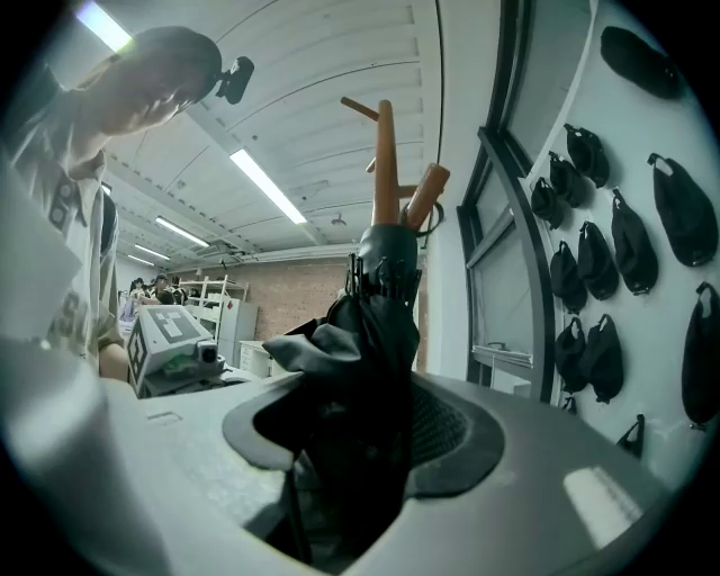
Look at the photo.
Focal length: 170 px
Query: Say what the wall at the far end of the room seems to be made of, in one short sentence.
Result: The far wall seems to be made of brick.
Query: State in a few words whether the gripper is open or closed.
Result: Partly open, around an object
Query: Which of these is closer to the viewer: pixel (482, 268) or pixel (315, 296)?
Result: pixel (482, 268)
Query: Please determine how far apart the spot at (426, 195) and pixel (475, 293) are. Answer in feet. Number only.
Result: 5.3
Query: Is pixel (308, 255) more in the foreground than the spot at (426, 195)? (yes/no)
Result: no
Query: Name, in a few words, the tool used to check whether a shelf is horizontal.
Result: A spirit level
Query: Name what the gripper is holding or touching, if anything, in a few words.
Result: What looks like a folded black umbrella
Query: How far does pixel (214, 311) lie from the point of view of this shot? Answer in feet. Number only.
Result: 9.9
